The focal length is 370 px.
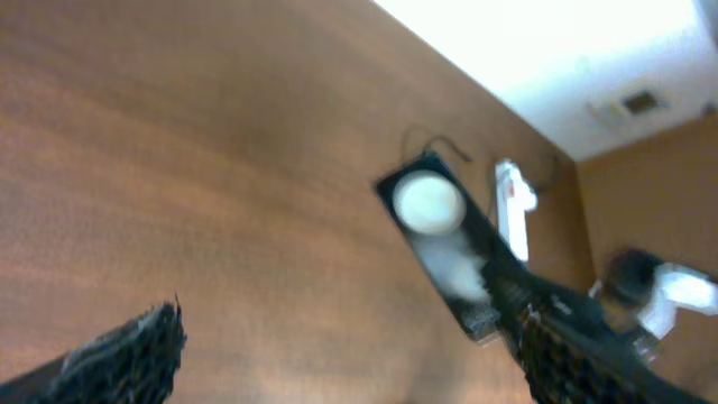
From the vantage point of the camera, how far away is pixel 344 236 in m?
0.490

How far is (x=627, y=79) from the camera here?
794 millimetres

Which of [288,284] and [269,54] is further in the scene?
[269,54]

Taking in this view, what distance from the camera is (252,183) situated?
42.9 centimetres

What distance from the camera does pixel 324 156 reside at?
50.7cm

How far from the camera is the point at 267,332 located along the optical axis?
0.391 metres

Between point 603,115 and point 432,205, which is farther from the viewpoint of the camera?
point 603,115

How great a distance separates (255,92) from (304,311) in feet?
0.919

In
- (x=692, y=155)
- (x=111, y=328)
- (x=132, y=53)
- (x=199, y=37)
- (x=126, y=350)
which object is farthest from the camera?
(x=692, y=155)

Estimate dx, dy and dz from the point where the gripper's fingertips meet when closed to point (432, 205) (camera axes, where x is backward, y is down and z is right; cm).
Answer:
(-23.2, -3.1, 6.6)

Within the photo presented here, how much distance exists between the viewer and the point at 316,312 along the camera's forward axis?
43.4cm

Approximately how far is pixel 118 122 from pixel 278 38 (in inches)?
9.96

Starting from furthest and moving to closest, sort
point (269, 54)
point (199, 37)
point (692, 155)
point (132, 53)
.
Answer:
point (692, 155) > point (269, 54) > point (199, 37) > point (132, 53)

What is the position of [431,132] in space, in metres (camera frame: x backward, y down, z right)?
(-0.677, -0.129, 0.133)

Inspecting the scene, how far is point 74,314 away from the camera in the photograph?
0.299 metres

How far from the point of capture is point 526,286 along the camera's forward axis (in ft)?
0.931

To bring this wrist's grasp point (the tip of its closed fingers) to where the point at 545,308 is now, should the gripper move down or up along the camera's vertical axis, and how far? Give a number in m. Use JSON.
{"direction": "down", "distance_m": 0.047}

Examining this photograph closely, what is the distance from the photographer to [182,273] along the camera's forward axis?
0.357 m

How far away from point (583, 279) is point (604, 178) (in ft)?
1.019

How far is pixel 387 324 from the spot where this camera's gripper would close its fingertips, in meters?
0.420

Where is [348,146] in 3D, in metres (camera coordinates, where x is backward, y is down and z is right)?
(-0.540, -0.083, -0.017)

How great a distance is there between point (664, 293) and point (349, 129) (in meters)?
0.413

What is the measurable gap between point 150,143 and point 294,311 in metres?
0.237

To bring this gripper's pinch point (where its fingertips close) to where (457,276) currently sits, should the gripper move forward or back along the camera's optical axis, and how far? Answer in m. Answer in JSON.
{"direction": "forward", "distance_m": 0.215}

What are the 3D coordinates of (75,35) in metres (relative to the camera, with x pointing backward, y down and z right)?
(-0.358, -0.166, -0.282)

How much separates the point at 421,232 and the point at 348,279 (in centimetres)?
18.1

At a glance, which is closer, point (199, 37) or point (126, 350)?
point (126, 350)
